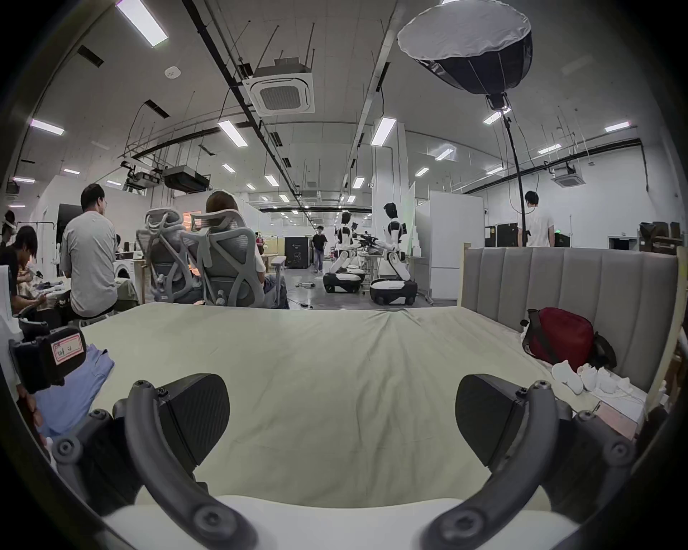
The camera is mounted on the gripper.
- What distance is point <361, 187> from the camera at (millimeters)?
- roughly 6814 mm
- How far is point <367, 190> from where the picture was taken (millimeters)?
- roughly 6813 mm
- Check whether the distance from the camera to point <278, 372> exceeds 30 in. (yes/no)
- no
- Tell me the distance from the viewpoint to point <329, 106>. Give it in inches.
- roughly 166.0 in
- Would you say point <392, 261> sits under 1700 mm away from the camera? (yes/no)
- no
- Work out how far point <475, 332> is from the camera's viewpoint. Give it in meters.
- roughly 0.682 m
